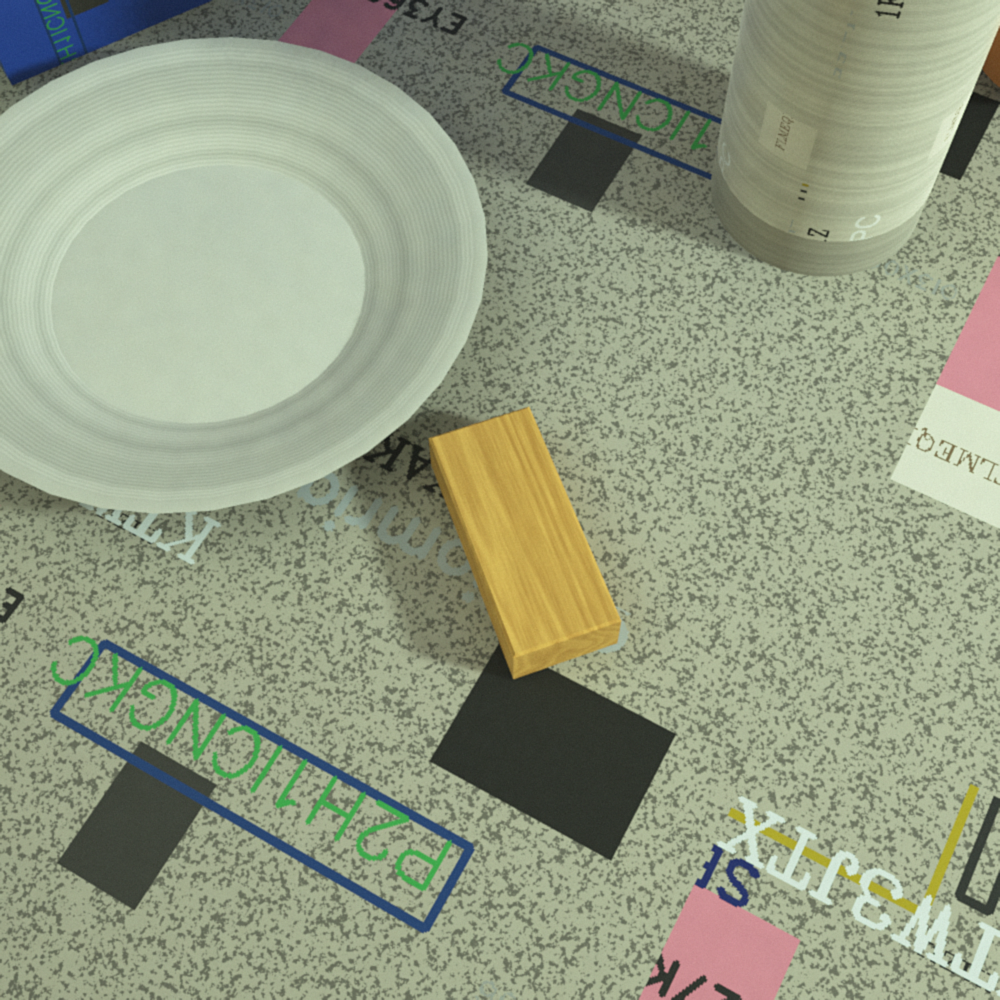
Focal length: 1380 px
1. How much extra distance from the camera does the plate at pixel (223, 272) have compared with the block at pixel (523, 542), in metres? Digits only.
0.048
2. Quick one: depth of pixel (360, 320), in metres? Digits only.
0.353
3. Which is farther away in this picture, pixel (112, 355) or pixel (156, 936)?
pixel (112, 355)
